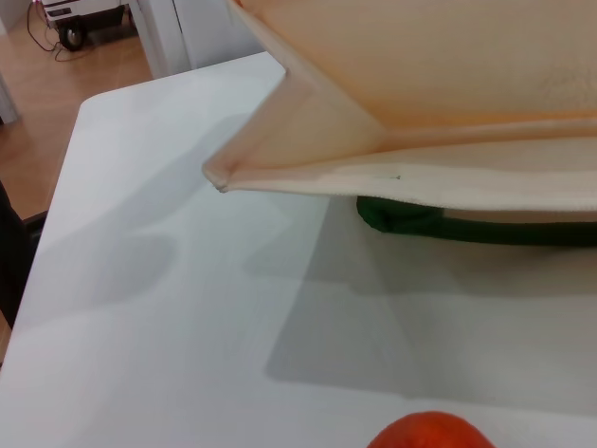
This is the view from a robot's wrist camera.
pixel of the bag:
(x=448, y=101)
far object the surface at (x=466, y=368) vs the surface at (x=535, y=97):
The surface at (x=535, y=97).
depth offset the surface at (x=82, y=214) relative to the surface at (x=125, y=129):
-13.8 centimetres.
